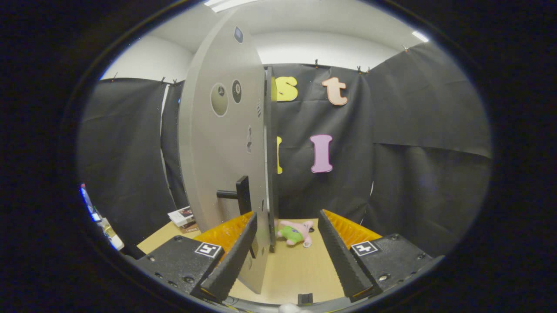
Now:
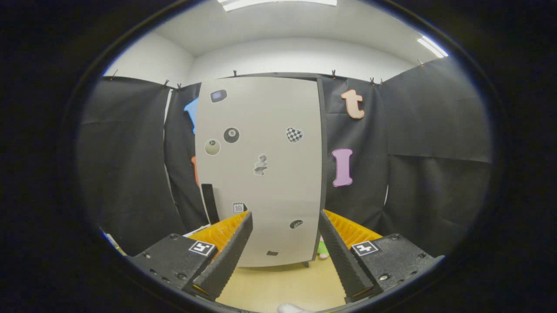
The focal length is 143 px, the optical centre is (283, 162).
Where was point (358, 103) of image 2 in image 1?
[340, 90]
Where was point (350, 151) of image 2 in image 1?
[329, 137]
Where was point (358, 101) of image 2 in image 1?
[341, 89]
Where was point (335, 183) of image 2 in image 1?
[313, 169]
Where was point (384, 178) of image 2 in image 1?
[369, 168]
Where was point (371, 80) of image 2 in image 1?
[358, 68]
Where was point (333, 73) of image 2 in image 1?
[316, 62]
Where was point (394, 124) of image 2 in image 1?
[380, 111]
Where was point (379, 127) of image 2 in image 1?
[364, 115]
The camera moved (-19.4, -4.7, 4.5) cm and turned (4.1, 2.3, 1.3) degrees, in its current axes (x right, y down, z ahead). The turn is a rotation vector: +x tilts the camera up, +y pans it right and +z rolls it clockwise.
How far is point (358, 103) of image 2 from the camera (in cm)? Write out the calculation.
Same point in image 1: (340, 90)
Lens distortion: too large to triangulate
Estimated depth ≈ 91.8 cm
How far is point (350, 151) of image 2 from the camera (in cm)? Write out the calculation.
Same point in image 1: (329, 137)
Lens distortion: too large to triangulate
Estimated depth ≈ 95.1 cm
